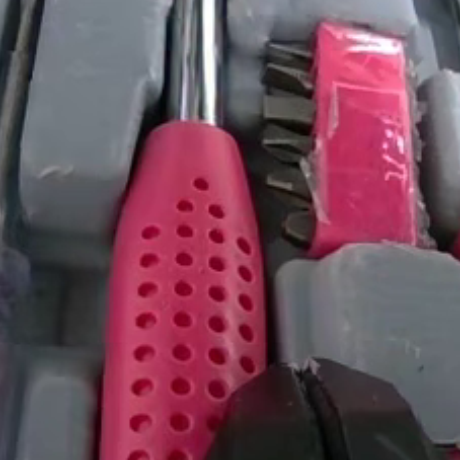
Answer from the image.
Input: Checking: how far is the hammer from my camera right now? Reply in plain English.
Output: The camera's distance to the hammer comes out to 10.9cm.
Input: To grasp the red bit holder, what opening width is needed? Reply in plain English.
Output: A grasp on the red bit holder requires a jaw opening of about 1.6cm.
